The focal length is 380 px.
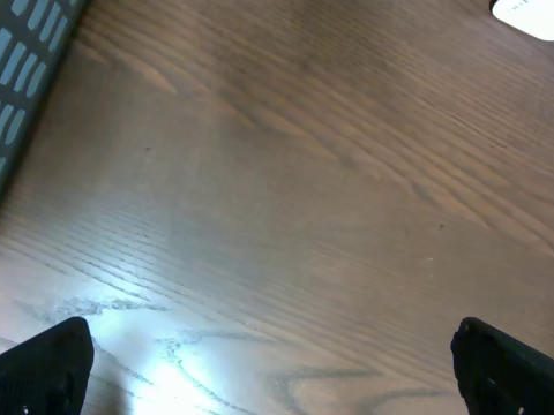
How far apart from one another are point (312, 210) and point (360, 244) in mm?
61

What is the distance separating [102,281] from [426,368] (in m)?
0.335

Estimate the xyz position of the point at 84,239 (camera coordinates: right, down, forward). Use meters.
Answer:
(-0.167, 0.028, 0.321)

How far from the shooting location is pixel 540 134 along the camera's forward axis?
405 millimetres

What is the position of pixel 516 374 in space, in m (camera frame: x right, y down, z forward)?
(0.044, 0.031, 0.070)

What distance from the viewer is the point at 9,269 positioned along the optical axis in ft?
1.019

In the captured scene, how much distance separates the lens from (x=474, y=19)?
1.254 ft

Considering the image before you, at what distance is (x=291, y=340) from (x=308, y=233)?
106 millimetres

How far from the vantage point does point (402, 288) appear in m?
0.384

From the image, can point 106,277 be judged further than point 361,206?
No

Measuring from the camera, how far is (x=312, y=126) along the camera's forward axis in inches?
13.97

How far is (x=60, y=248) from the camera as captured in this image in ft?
1.042

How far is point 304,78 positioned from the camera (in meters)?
0.351

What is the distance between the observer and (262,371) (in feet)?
1.181

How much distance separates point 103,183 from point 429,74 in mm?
328

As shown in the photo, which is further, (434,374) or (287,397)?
(434,374)

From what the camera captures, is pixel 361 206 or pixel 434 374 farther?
pixel 434 374
